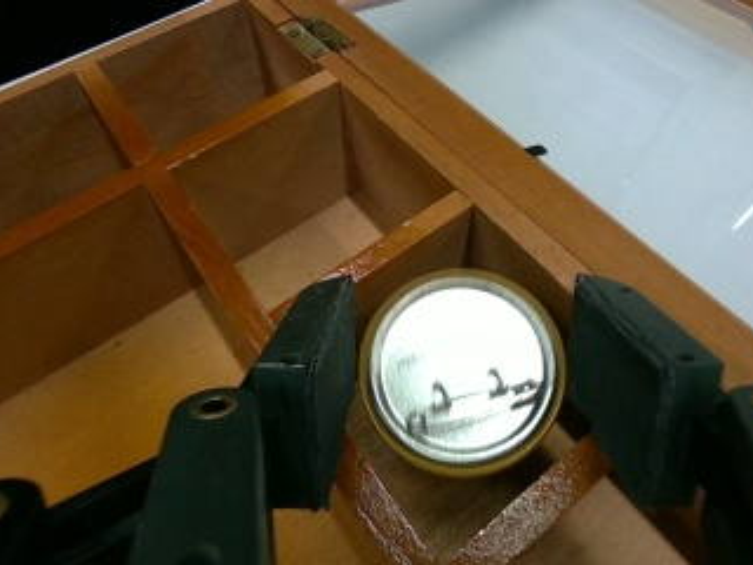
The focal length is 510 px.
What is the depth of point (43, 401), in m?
0.158
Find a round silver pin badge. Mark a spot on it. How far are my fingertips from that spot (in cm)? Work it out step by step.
Where the fingertips would meet: at (460, 321), depth: about 11.2 cm
Round silver pin badge: at (464, 373), depth: about 9.0 cm
Ahead = object depth - fingertip depth = 9.0 - 11.2 = -2.2 cm
Right of the fingertips: about -0.1 cm
Down from the fingertips: about 0.8 cm
Total distance = sqrt(ahead^2 + right^2 + down^2) = sqrt((-2.2)^2 + (-0.1)^2 + 0.8^2) = 2.3 cm
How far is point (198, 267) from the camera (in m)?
0.120
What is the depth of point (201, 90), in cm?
19.7
